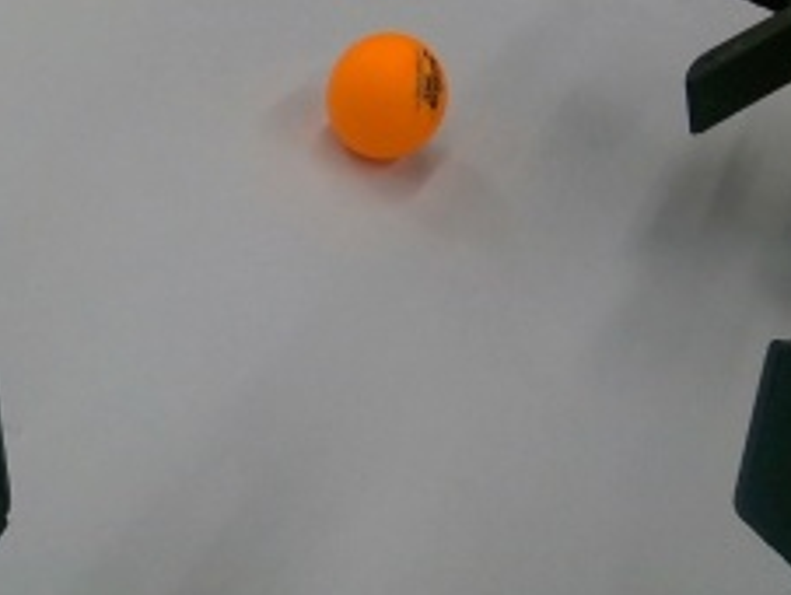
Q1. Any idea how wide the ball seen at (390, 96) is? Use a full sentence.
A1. Measured across, the ball seen at (390, 96) comes to 3.8 centimetres.

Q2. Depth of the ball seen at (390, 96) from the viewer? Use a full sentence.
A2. From where the picture was taken, the ball seen at (390, 96) is about 23.7 centimetres away.

